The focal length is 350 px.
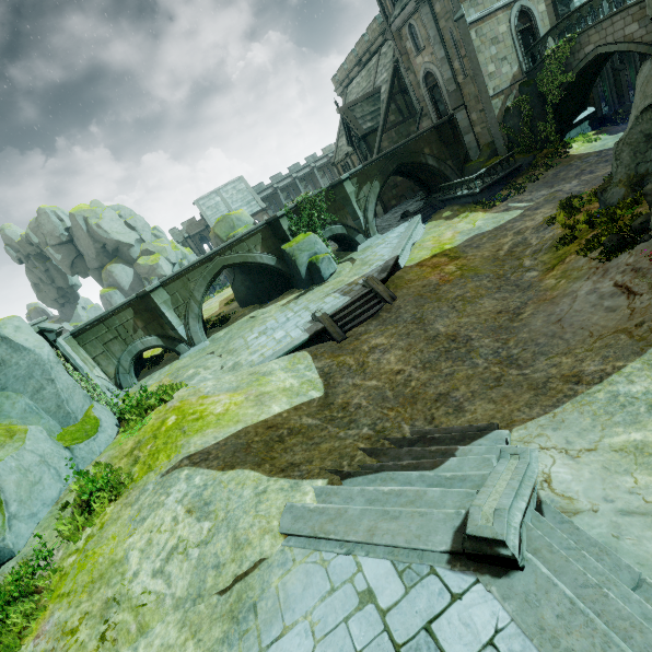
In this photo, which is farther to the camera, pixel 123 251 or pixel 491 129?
pixel 123 251

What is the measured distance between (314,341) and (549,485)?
1083 cm

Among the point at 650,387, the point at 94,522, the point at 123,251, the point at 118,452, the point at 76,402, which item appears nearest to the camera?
the point at 650,387

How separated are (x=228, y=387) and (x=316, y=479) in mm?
6852

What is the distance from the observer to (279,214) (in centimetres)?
2281

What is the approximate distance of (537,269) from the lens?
13.5 m

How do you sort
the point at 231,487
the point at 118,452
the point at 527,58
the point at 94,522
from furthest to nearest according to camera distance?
the point at 527,58, the point at 118,452, the point at 94,522, the point at 231,487

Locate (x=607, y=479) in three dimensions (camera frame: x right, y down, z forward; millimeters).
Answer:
(4360, 2373, 5433)

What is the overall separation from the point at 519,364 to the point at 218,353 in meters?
15.6

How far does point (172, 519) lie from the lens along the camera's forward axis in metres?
7.91

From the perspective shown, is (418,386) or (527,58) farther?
(527,58)

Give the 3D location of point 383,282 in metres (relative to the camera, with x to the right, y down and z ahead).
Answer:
(2.82, -2.13, 17.09)

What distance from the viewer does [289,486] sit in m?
7.77

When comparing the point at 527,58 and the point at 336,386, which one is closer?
the point at 336,386

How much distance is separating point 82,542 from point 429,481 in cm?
838

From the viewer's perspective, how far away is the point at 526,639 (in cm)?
386

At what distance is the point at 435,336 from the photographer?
469 inches

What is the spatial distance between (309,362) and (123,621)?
29.3 ft

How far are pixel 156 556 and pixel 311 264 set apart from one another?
17509 mm

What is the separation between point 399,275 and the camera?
17.9 m

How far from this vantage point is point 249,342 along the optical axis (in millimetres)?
18768

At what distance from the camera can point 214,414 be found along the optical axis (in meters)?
11.6

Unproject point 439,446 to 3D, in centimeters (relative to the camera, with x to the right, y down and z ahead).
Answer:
(238, 254, 741)
